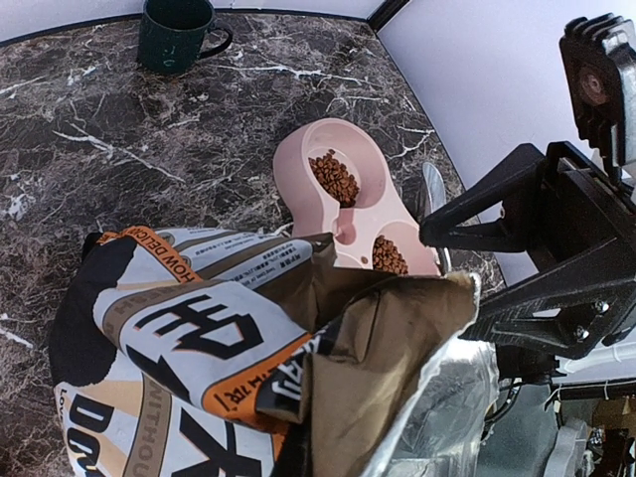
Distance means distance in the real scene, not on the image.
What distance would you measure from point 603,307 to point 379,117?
515 millimetres

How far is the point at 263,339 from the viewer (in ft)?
0.407

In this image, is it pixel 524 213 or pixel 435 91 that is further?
pixel 435 91

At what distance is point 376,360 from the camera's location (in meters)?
0.087

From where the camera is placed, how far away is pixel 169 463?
9.0cm

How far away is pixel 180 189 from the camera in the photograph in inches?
14.06

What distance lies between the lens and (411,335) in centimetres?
9.3

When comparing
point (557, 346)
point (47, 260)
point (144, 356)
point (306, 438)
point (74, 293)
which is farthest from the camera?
point (47, 260)

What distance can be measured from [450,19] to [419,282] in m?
0.730

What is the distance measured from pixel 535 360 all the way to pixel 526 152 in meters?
0.447

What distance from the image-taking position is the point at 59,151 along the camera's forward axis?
0.295m

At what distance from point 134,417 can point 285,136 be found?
1.331 feet

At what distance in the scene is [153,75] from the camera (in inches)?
14.72

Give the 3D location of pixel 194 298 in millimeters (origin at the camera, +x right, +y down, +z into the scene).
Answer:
(-50, 25, 141)

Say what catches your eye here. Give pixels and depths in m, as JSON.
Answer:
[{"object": "mug", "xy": [177, 35], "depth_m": 0.316}]

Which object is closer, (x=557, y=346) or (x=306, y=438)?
(x=306, y=438)

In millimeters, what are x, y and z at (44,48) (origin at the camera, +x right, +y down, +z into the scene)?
(-347, -250, 301)

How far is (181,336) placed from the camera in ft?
0.359
